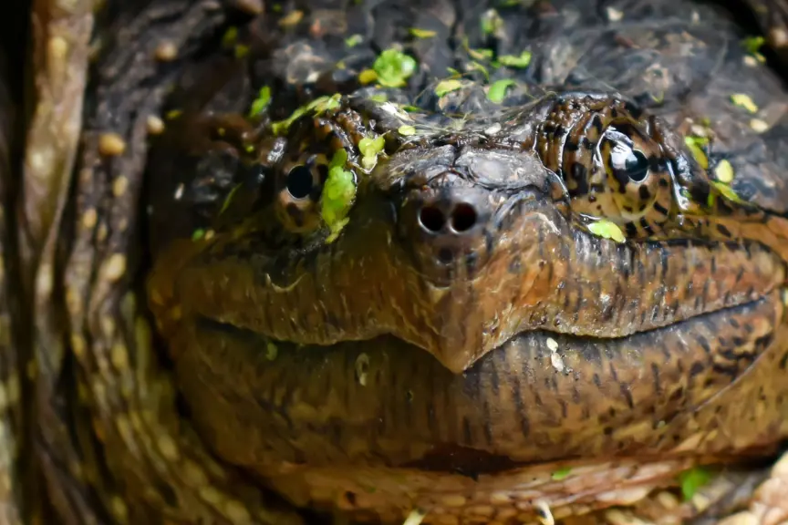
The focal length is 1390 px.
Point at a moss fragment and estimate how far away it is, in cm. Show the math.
Position in the image: (337, 194)
Opposite edges: (332, 241), (343, 149)
Apparent span = √((343 - 332)² + (241 - 149)²) = 93 px
Real span ≈ 1.3 cm
Distance from the camera = focal length × real span / apparent span = 1390 × 1.3 / 93 = 19.4 cm
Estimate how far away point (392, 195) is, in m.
0.178
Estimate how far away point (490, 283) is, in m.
0.173
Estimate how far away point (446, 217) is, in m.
0.171
